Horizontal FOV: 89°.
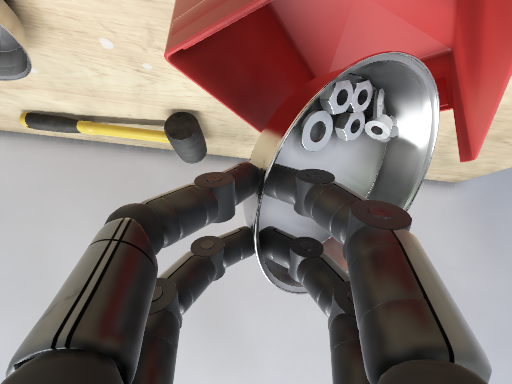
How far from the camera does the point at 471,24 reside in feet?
0.602

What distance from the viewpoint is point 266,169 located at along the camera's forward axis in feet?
0.380

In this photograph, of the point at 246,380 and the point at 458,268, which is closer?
the point at 246,380

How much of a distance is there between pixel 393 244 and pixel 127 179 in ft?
1.930

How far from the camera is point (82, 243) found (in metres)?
0.519

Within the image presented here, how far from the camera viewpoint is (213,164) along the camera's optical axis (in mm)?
603

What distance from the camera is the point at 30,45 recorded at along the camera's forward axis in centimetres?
30.0

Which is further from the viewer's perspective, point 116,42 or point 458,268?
point 458,268

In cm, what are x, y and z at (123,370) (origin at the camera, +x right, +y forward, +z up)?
(-2.4, 4.7, -3.2)

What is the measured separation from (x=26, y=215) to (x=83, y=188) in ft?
0.365

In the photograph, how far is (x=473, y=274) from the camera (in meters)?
0.659

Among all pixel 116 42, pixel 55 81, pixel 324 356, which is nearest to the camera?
pixel 116 42

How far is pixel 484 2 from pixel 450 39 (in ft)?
0.421

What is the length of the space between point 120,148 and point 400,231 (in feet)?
2.020

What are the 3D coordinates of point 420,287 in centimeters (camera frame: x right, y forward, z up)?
(3.3, 5.3, -1.9)

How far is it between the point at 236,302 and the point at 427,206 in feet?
1.784

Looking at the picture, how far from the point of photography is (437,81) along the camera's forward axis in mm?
268

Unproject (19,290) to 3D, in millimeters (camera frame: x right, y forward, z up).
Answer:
(-440, 483, -183)

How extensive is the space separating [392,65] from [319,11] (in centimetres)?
14.0

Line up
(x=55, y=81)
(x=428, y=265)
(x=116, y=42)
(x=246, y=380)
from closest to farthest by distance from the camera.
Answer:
(x=428, y=265) < (x=116, y=42) < (x=55, y=81) < (x=246, y=380)

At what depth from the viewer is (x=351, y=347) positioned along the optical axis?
80 millimetres

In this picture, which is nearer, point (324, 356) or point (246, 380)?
point (246, 380)

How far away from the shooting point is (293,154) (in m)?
0.154
